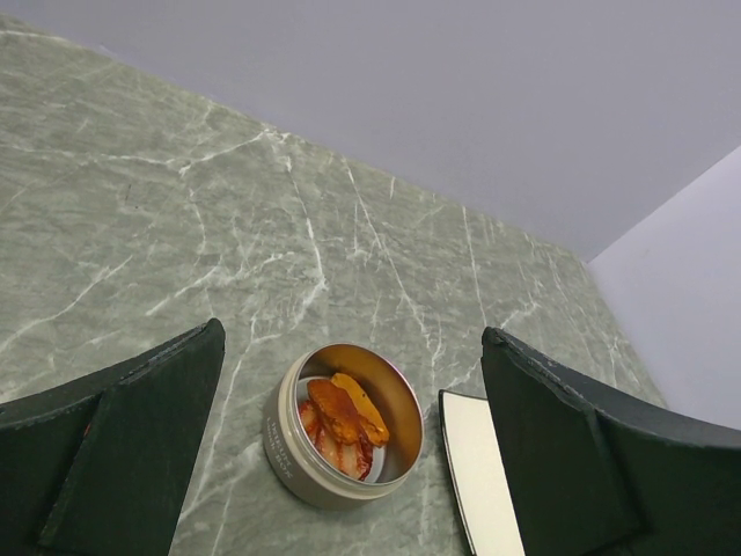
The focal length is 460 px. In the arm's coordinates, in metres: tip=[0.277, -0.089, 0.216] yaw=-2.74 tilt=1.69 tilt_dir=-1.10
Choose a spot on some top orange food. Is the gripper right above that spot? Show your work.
Top orange food: at (372, 419)
Spot straight below the gripper: (175, 524)
Error right in the picture ≈ 0.120 m
Error up in the picture ≈ 0.096 m
Picture right, in the arm's axes = (cos(yaw), sin(yaw)) = (cos(-2.74), sin(-2.74)) = (-0.920, -0.391)
Picture up, in the arm's axes = (-sin(yaw), cos(yaw)) = (0.391, -0.920)
Move = error right × picture right + error up × picture up = 0.120 × (-0.920, -0.391) + 0.096 × (0.391, -0.920) = (-0.073, -0.135) m
Target = tip + move = (0.277, -0.089) + (-0.073, -0.135) = (0.204, -0.224) m
Distance to move = √((-0.073)² + (-0.135)²) = 0.153 m
Lined up (within 0.02 m)? 0.153 ≥ 0.02, so no
